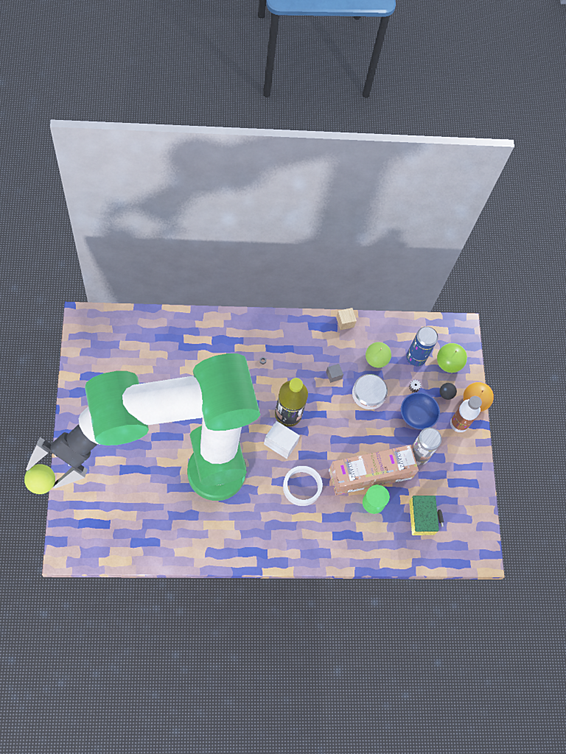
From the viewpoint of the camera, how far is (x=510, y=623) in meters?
3.001

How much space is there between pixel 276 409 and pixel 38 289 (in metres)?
1.294

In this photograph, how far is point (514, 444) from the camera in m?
3.230

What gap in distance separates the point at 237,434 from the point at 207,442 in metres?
0.074

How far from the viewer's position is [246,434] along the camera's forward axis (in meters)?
2.379

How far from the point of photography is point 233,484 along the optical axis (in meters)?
2.293

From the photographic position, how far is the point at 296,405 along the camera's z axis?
7.443 ft

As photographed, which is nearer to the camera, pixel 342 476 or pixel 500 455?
pixel 342 476

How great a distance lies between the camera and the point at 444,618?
9.805 feet

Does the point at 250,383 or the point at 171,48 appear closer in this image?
the point at 250,383

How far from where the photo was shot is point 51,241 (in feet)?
11.063

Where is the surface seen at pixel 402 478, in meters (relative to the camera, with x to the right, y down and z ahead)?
(0.285, 0.243, 2.341)

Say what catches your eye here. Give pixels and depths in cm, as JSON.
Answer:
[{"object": "sponge", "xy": [424, 515], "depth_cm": 229.7}, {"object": "ball", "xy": [448, 391], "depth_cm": 242.6}]

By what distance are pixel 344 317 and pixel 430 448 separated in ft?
1.400

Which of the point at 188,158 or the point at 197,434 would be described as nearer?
the point at 197,434

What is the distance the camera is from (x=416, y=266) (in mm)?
2869

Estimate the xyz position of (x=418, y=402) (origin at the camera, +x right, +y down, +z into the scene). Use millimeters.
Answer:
(341, 64, 2445)

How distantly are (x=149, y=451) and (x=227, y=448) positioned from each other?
0.357 metres
